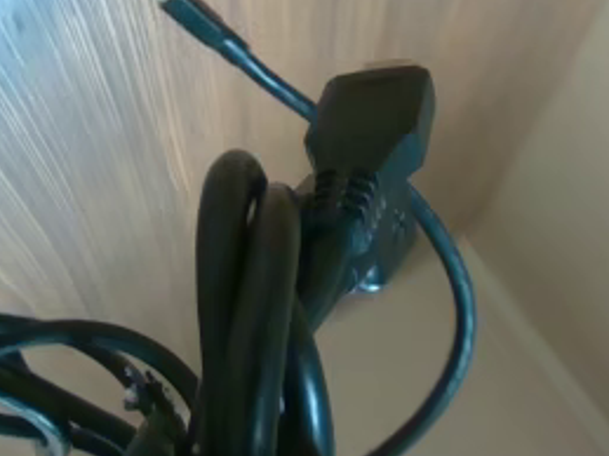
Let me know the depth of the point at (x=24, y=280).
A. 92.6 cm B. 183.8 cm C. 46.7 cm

C.

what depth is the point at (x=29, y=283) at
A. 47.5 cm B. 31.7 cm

A.

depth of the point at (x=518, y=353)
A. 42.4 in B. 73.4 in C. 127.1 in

A.

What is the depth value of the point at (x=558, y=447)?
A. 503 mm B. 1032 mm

B.

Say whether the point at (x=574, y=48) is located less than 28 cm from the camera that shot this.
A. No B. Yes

A.

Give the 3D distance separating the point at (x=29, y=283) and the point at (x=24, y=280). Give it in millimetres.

7 mm

